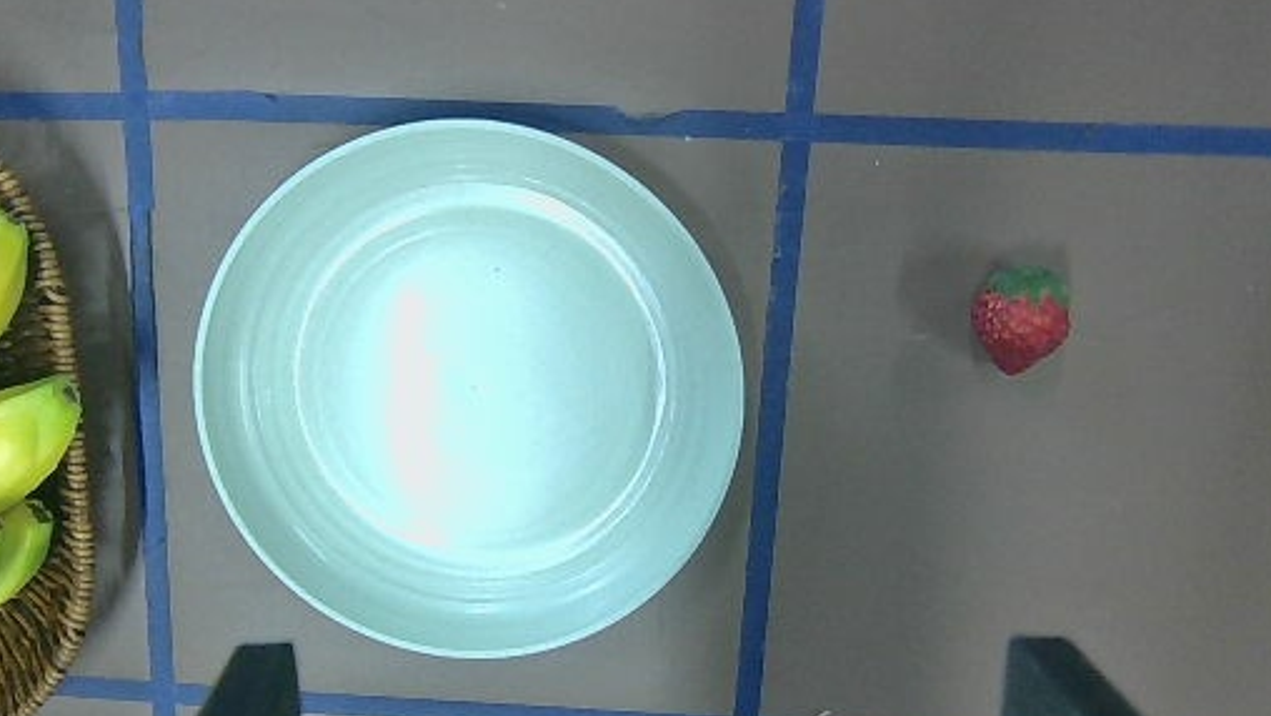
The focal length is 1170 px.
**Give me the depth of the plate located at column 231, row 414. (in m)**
approx. 0.428 meters

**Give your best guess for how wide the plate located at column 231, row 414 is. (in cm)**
approx. 19.6 centimeters

